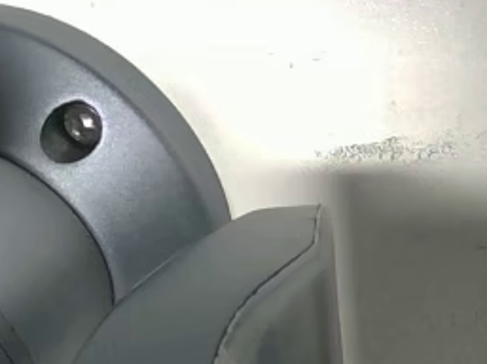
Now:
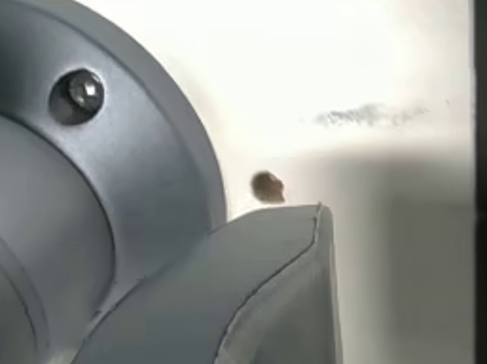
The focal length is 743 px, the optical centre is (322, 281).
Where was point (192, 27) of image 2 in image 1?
[198, 53]
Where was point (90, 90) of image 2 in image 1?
[86, 122]
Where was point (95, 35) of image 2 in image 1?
[92, 62]
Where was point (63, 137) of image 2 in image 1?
[57, 175]
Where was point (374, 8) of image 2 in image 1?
[400, 33]
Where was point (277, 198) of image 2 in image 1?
hidden
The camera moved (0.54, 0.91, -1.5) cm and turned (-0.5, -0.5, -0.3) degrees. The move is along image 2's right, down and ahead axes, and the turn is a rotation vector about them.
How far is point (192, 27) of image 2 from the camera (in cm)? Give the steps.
Same point in image 1: (198, 53)
Lens distortion: small
Corrected for the turn = (198, 53) rotated by (0.5, 0.5, 0.3) degrees = (206, 46)
Parallax in y = 46 − 27 = 19 px
Pixels from centre = 46 − 281 = -235 px
Depth = (focal length × move down − pixels from centre × move ahead) ÷ parallax = (743 × 0.91 − (-235) × (-1.5)) ÷ 19 = (676.13 − 352.5) ÷ 19 = 323.63 ÷ 19 = 17.0 cm
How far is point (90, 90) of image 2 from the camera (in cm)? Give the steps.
Same point in image 1: (86, 122)
Lens distortion: small
Corrected for the turn = (86, 122) rotated by (0.5, 0.5, 0.3) degrees = (94, 114)
Parallax in y = 114 − 90 = 24 px
Pixels from centre = 114 − 281 = -167 px
Depth = (focal length × move down − pixels from centre × move ahead) ÷ parallax = (743 × 0.91 − (-167) × (-1.5)) ÷ 24 = (676.13 − 250.5) ÷ 24 = 425.63 ÷ 24 = 17.7 cm
